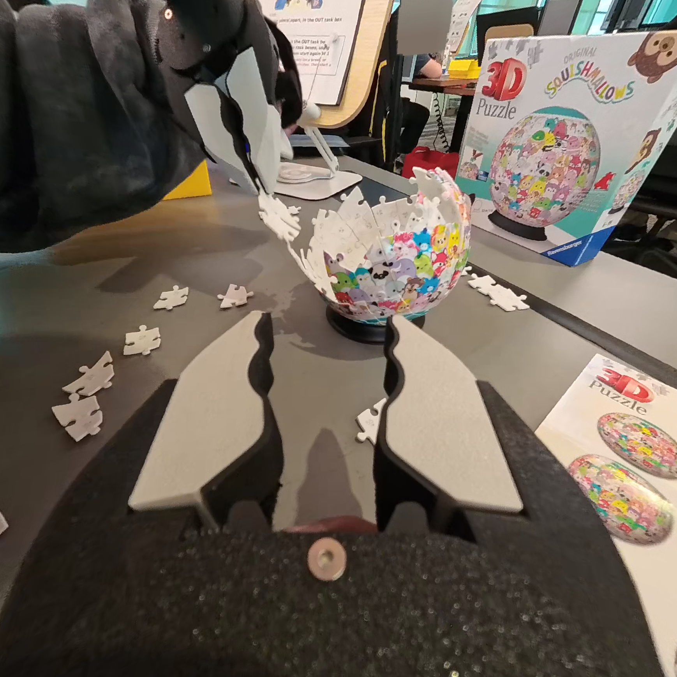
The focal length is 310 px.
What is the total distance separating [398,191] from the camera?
56.8cm

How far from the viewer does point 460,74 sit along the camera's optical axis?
2.404 metres

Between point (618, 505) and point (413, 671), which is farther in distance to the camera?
point (618, 505)

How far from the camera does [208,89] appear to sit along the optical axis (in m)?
0.230

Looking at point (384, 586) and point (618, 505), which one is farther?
point (618, 505)

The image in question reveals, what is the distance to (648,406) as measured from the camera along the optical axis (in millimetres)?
222

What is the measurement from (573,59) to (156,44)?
37.6 centimetres

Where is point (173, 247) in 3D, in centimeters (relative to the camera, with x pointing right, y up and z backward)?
(-21.4, 11.6, -39.9)

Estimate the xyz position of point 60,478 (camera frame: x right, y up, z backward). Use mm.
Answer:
(-162, -81, -177)

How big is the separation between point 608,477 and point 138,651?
23.2cm

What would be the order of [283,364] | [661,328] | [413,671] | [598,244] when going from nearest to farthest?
1. [413,671]
2. [283,364]
3. [661,328]
4. [598,244]

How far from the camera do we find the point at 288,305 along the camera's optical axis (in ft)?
1.010

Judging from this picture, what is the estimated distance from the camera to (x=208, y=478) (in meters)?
0.063

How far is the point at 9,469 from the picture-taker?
18.0cm

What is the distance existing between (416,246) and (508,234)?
29.3 centimetres

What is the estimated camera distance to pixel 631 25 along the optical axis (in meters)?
1.184

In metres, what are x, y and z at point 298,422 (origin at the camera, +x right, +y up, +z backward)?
(-0.027, -0.056, -0.208)

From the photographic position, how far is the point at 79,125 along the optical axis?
0.279 metres

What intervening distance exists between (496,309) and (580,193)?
0.160 m

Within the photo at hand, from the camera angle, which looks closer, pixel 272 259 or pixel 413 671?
pixel 413 671

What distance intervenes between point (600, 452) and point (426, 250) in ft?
0.532

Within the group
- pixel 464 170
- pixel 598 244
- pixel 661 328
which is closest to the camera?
pixel 661 328

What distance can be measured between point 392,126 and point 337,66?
0.608m
